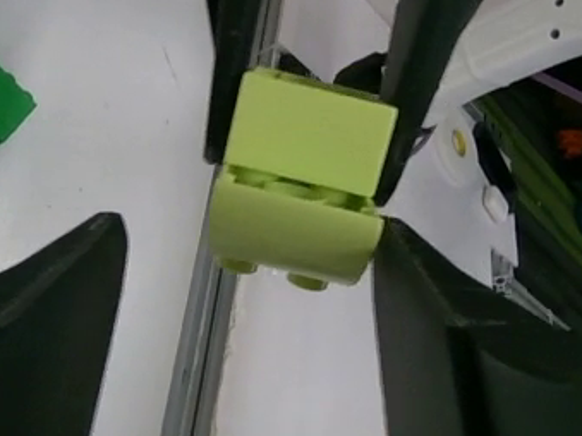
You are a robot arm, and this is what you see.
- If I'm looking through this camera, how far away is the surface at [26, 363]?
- 9.6 centimeters
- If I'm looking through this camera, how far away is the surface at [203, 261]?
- 56.1 centimeters
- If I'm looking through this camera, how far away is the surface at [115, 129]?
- 51.6 centimeters
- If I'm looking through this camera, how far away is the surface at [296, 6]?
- 74.4 centimeters
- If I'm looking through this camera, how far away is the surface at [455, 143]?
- 99.9 centimeters
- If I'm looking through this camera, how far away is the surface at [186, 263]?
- 54.5 centimeters
